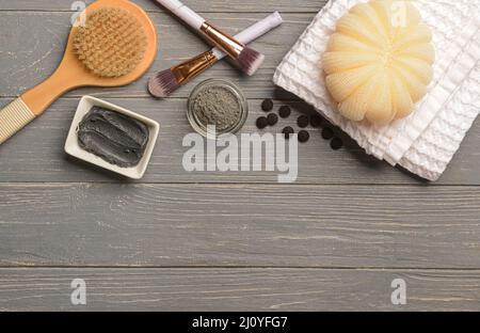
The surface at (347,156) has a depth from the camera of 37.3 inches.
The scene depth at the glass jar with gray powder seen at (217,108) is 36.4 inches.
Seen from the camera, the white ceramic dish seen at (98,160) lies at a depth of 35.7 inches.
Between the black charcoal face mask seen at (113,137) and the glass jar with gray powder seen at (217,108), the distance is 4.5 inches.
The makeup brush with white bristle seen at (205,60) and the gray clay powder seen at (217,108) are 2.1 inches apart.
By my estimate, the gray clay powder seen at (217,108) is 36.4 inches from the camera.
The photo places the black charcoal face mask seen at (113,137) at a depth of 35.9 inches.
